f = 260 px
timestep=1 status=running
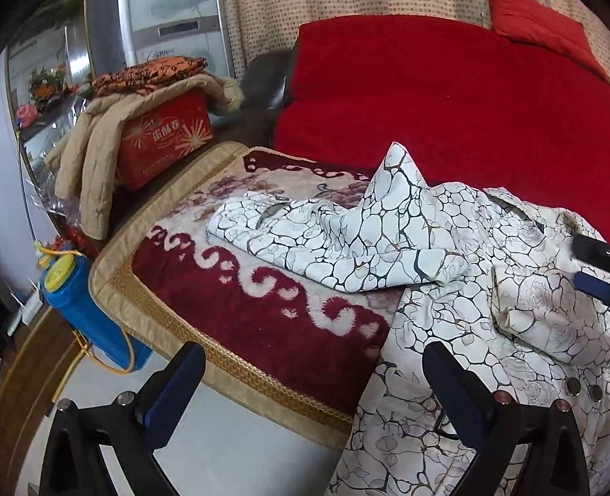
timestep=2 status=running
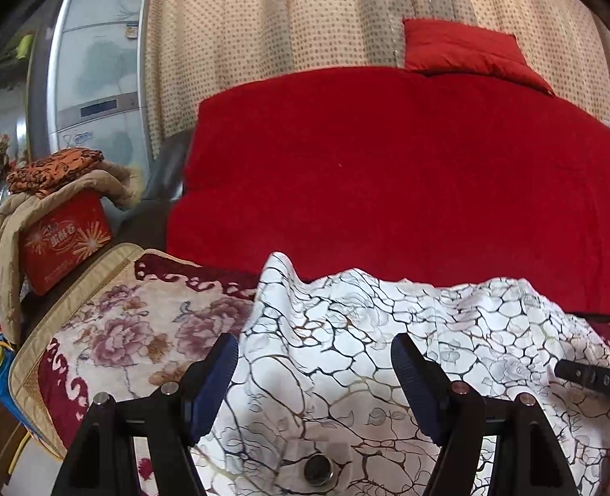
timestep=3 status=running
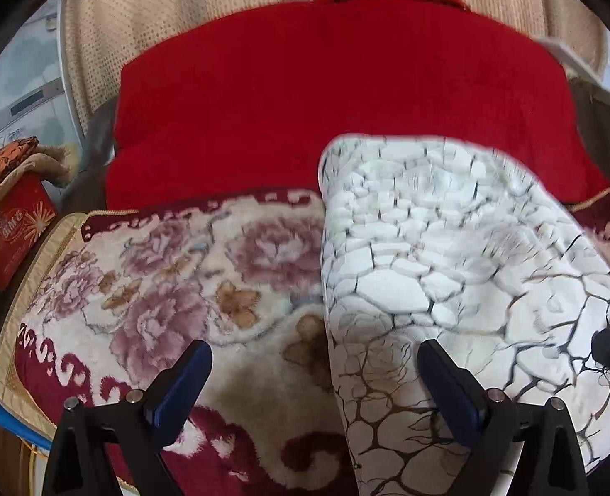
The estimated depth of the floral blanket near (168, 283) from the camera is 28.4 cm.
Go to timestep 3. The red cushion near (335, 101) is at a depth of 44.4 cm.
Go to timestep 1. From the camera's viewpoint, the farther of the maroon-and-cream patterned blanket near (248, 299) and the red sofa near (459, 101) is the red sofa.
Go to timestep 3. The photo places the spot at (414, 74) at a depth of 40.5 cm.
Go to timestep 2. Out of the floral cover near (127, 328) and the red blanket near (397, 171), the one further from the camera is the red blanket.
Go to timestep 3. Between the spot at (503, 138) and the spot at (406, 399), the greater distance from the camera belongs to the spot at (503, 138).
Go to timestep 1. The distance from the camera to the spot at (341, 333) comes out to 23.8 cm.
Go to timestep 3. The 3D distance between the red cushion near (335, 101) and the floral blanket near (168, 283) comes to 43.8 cm.
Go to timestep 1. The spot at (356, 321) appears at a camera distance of 24.4 cm.
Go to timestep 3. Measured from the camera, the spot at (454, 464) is 5.6 cm away.
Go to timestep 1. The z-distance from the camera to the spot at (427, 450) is 13.5 cm.
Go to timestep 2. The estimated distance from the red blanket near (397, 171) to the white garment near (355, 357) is 36.8 cm.
